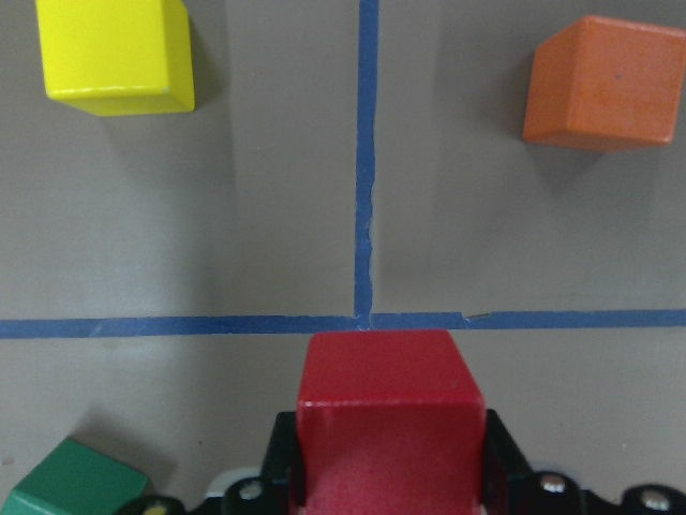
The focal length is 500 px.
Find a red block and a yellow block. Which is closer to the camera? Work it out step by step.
Red block: at (391, 412), depth ≈ 13.0 cm
Yellow block: at (115, 54), depth ≈ 19.8 cm
Compare the depths: 13.0 < 19.8
Closer: red block
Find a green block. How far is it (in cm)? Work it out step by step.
Pixel: (77, 482)
Opposite edges: (26, 476), (146, 476)
Size in the image = 146 - 26 = 120 px
Physical size ≈ 5.8 cm
Distance from the camera = focal length · physical size / size in the image = 500 · 5.8 / 120 = 24.2 cm
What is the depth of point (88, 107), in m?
0.22
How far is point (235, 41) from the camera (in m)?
0.25
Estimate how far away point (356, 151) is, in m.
0.26
